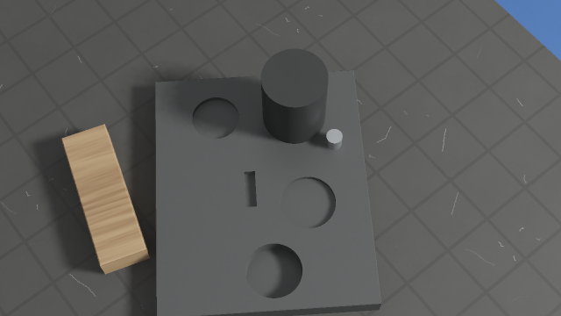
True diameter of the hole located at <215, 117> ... 3.9 centimeters
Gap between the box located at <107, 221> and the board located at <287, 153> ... 0.7 centimeters
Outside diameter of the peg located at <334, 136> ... 1.3 centimeters
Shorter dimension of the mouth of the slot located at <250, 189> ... 0.9 centimeters
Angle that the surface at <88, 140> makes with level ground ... 0°
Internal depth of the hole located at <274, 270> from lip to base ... 1.4 centimeters
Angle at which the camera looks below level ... 65°
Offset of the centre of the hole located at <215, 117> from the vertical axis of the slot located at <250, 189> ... 7.1 centimeters
